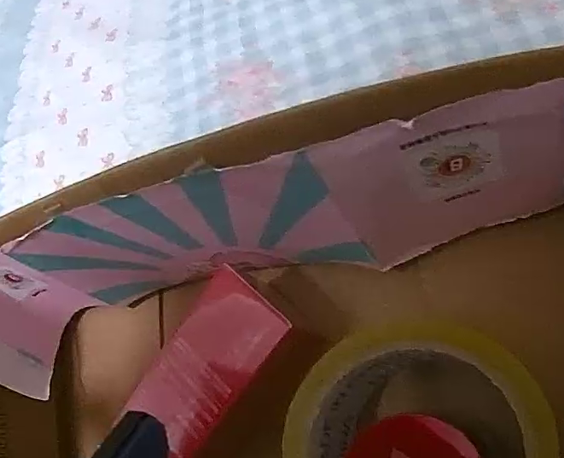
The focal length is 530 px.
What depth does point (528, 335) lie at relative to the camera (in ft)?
0.572

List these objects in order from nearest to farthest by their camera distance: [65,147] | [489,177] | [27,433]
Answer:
1. [489,177]
2. [27,433]
3. [65,147]

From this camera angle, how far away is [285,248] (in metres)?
0.202

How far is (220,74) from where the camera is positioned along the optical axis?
0.986 ft

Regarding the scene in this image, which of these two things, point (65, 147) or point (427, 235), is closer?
point (427, 235)

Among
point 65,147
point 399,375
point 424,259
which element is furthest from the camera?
point 65,147

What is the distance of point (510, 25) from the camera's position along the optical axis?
23.1 centimetres

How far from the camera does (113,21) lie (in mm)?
381

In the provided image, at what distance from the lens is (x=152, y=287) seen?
24.6 cm

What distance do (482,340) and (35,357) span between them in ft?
0.743

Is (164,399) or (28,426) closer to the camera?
(164,399)

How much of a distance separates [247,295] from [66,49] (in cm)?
32.2

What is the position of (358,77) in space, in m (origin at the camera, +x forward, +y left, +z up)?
(0.255, -0.037, 0.077)

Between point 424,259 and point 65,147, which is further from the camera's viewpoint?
point 65,147

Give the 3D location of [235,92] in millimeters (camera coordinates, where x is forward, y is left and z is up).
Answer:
(290, 28, 77)

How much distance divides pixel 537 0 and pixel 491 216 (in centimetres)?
13.8

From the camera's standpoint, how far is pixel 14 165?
14.84 inches

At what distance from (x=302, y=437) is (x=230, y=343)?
0.044 m

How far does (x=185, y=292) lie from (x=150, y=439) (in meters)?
0.152

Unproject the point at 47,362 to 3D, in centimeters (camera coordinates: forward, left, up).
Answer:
(26.0, 13.1, -6.8)

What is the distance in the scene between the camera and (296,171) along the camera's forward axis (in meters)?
0.154

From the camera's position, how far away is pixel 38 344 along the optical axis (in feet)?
0.855

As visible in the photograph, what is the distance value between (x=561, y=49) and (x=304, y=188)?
8.4 centimetres
